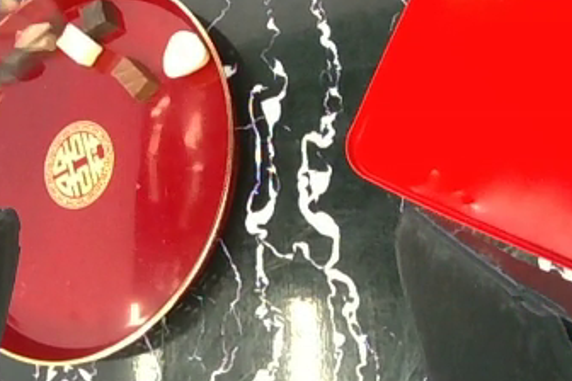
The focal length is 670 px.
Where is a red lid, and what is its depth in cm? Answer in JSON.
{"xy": [555, 104], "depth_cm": 36.9}
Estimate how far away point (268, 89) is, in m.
0.464
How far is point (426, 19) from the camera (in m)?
0.413
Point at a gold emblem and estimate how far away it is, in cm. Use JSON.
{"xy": [79, 164], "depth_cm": 53.0}
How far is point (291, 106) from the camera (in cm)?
45.2
